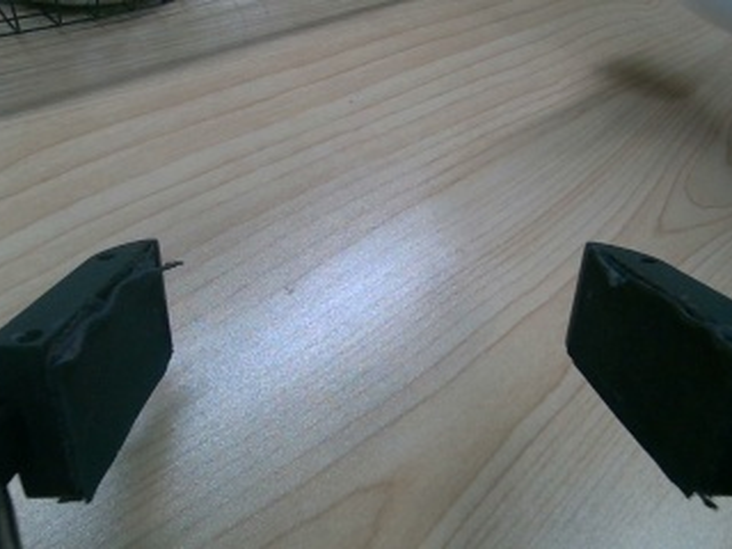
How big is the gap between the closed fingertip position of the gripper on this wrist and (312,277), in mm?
33

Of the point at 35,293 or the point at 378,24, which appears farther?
the point at 378,24

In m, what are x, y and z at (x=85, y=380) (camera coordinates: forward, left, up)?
(0.068, 0.040, -0.015)

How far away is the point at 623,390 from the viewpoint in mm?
87

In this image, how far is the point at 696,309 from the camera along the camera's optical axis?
0.242 feet

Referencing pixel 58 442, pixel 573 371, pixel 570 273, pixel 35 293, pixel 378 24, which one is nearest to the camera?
pixel 58 442

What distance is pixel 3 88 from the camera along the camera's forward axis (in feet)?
0.478

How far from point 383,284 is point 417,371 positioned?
0.088ft

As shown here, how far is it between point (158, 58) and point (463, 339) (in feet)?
0.460

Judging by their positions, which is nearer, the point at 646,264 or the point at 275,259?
the point at 646,264

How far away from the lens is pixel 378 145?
6.81 inches

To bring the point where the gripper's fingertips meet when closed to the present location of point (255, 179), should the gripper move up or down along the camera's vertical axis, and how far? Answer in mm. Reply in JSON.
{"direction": "up", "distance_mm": 25}

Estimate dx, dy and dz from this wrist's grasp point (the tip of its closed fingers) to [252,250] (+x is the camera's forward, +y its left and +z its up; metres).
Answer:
(0.029, 0.030, 0.002)

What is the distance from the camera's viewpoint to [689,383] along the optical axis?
7.3 centimetres

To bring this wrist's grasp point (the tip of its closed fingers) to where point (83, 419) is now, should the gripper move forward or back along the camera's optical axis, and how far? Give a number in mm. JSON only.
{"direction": "back", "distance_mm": 40}

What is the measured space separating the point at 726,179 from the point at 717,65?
0.334ft

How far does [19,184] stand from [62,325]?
8.9 cm

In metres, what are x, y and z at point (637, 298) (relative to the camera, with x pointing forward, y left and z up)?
(0.083, -0.044, -0.004)

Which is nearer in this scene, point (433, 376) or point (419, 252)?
point (433, 376)

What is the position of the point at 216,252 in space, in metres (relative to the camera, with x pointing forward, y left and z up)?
(0.134, 0.041, 0.006)

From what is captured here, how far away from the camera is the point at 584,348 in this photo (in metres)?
0.097

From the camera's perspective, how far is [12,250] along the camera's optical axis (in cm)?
11.9

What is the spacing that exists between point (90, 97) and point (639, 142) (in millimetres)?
212

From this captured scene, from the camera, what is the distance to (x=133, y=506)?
0.318 feet

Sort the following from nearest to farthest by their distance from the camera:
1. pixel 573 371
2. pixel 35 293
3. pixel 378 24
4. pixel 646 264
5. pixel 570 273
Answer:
pixel 646 264 < pixel 35 293 < pixel 573 371 < pixel 570 273 < pixel 378 24

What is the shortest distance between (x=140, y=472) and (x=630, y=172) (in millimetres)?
199

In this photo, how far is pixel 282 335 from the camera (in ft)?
0.412
